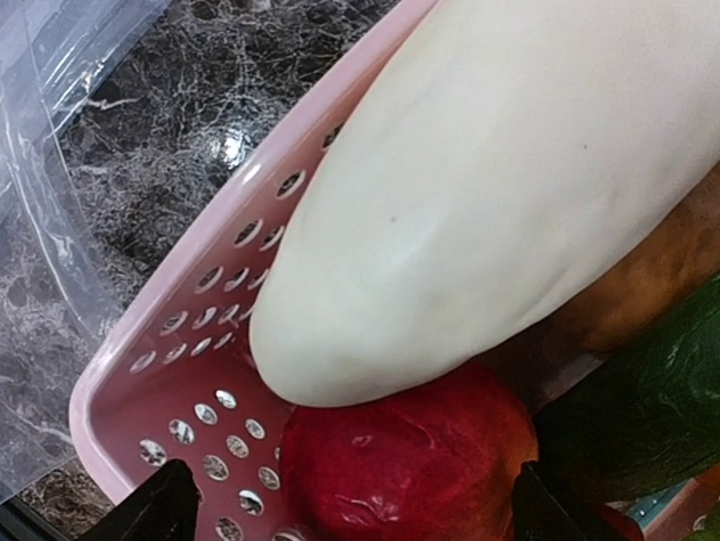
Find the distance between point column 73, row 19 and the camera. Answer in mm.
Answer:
186 millimeters.
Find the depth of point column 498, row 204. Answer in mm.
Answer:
66 millimeters.
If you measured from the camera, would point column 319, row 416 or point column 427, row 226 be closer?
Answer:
Point column 427, row 226.
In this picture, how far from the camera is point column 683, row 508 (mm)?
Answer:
143 millimeters.
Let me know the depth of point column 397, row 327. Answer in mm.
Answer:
78 millimeters.
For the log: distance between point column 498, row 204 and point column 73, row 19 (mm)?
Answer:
246 millimeters.
